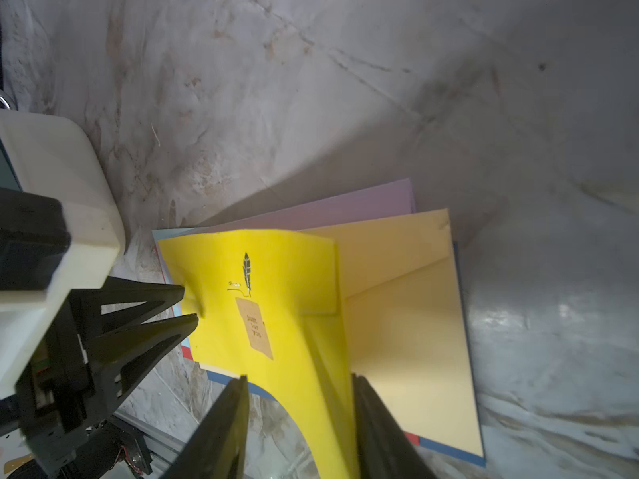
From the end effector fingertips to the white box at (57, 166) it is 26.0 cm.
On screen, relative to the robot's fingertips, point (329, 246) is higher.
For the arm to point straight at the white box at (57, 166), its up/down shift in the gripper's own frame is 3.8 cm up.
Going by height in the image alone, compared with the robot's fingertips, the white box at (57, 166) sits higher.
